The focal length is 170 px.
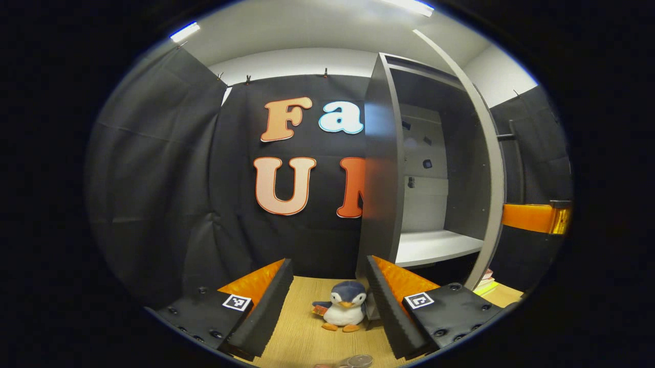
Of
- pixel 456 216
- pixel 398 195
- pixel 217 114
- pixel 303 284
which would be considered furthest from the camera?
pixel 217 114

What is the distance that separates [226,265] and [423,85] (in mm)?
1314

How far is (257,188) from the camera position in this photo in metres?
0.736

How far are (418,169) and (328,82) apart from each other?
0.758 meters

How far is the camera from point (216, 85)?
0.678 m

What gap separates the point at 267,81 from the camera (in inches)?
31.47

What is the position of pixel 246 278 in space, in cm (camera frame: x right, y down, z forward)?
(-6.0, 8.0, 9.5)

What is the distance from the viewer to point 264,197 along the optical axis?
732 millimetres

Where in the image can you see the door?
[492,168]

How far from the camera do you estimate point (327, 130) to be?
2.481 ft

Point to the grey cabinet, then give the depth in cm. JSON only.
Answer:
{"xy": [381, 168], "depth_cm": 38.8}

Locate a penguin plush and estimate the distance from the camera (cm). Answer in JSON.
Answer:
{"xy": [344, 309], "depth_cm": 33.0}

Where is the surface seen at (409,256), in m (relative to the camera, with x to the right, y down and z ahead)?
(0.186, 0.179, 0.301)

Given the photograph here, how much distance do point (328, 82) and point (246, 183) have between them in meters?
0.805

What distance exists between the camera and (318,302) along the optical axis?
38.3cm

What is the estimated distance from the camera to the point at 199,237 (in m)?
0.606

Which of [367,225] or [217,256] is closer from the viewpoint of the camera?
[367,225]

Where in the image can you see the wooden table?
(302, 337)

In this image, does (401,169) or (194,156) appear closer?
(401,169)

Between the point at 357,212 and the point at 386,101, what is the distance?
510 mm

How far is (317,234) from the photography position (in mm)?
710
